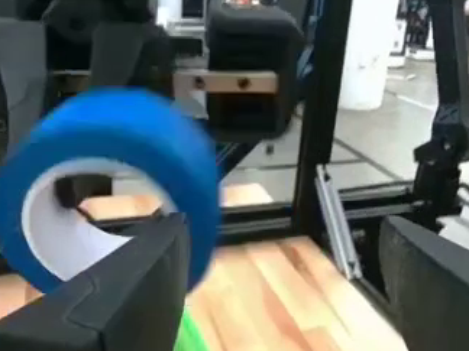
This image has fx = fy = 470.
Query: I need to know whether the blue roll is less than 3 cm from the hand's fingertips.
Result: Nope
